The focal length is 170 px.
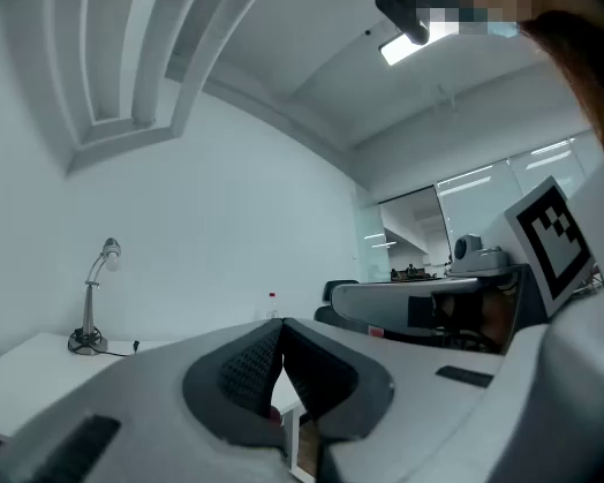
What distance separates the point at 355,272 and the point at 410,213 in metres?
2.883

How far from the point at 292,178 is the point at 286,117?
3.356ft

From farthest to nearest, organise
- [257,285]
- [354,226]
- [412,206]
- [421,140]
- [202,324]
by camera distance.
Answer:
[412,206]
[421,140]
[354,226]
[257,285]
[202,324]

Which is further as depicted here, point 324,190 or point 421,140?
point 421,140

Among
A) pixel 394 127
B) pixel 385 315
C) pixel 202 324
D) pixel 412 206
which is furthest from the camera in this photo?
pixel 412 206

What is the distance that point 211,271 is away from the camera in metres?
0.824

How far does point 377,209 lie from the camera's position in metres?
2.597

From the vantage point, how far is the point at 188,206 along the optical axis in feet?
2.574

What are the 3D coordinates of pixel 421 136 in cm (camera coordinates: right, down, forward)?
(189.5, -159.2, 221.4)

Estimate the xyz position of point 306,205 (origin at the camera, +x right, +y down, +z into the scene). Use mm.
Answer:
(37, -302, 1456)

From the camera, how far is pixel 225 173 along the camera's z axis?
3.190 ft

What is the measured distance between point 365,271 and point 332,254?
67.2 centimetres

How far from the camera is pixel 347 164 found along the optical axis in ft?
8.590

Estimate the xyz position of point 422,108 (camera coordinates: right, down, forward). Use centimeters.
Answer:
(196.4, -204.3, 207.7)

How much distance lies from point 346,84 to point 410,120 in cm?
127.8

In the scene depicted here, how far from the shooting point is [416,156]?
7.462 feet

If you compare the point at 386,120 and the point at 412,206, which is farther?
the point at 412,206

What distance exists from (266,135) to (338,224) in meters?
1.078

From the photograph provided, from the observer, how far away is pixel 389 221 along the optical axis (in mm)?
3350

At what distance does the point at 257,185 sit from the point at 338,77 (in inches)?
77.77

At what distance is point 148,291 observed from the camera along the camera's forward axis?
58.9 cm

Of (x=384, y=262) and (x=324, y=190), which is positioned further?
(x=384, y=262)

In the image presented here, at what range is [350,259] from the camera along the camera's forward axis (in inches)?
71.43
